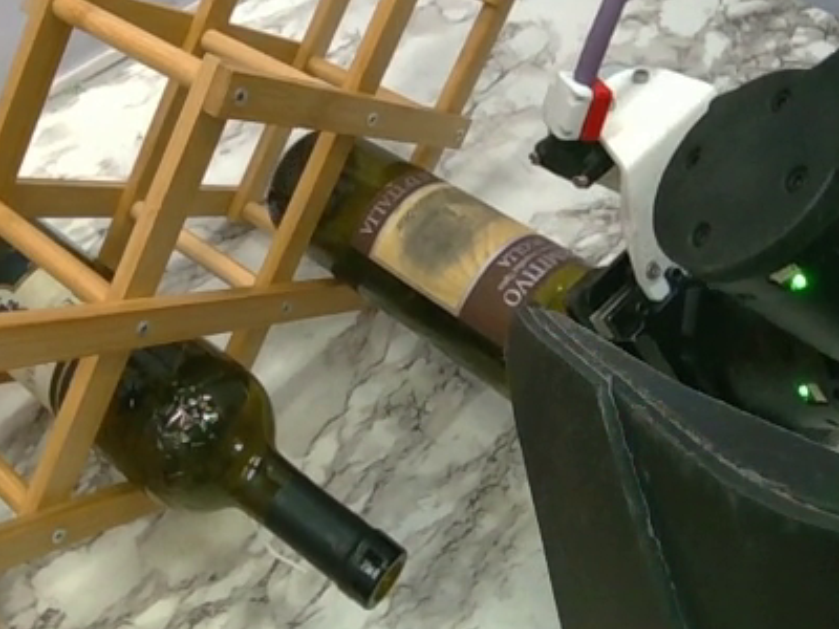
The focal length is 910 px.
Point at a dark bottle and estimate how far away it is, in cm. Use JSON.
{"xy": [439, 256], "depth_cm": 42.3}
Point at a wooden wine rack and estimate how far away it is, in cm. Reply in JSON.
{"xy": [252, 76], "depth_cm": 35.4}
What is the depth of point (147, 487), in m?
0.42
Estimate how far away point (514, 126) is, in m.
0.64
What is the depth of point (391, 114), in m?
0.45
